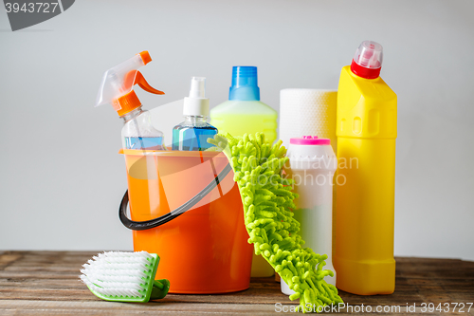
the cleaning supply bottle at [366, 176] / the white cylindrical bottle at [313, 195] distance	2.6 inches
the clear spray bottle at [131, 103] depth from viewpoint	31.0 inches
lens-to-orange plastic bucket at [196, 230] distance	30.5 inches
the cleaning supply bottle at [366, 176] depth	30.8 inches
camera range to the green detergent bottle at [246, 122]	33.4 inches
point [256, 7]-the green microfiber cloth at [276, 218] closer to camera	the green microfiber cloth at [276, 218]
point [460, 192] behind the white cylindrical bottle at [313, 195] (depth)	10.7 inches
